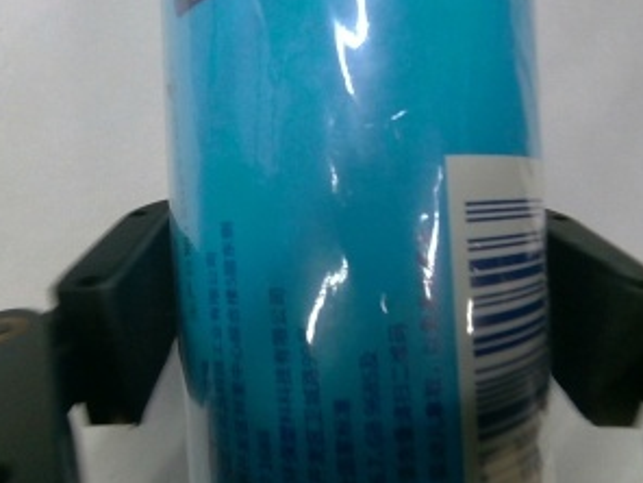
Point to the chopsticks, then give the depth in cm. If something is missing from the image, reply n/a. n/a
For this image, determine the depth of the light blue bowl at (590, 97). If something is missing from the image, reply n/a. n/a
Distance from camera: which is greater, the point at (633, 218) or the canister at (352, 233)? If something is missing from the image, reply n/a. The point at (633, 218)
